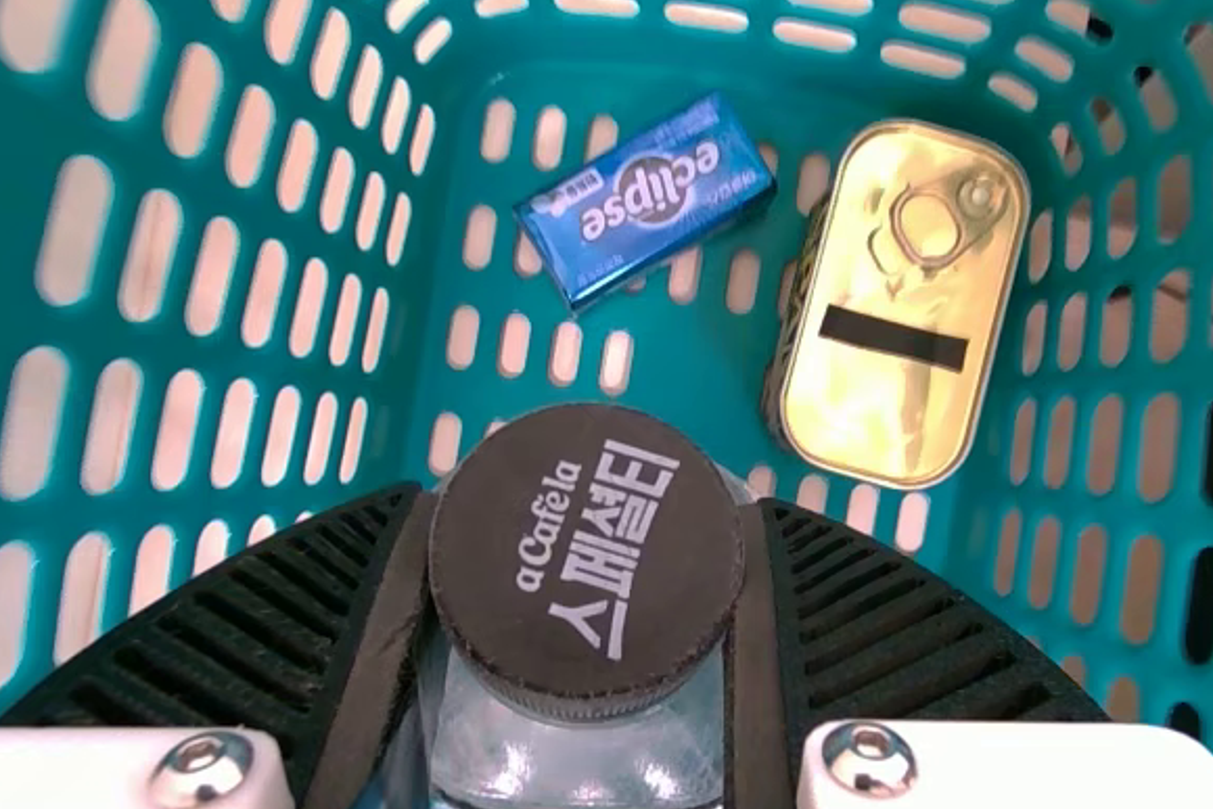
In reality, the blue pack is 4cm wide.
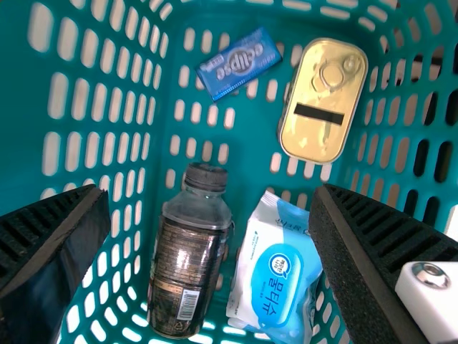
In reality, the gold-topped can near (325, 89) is 6cm wide.
